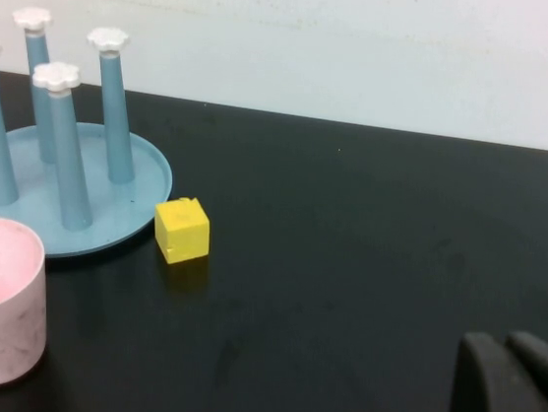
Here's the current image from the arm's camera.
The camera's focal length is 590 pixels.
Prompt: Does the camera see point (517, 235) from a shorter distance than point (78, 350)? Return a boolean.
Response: false

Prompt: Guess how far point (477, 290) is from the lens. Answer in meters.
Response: around 0.400 m

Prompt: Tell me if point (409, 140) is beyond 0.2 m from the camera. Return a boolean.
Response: true

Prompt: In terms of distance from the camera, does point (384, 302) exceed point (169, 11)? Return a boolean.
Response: false

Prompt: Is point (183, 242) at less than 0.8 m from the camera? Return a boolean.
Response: true

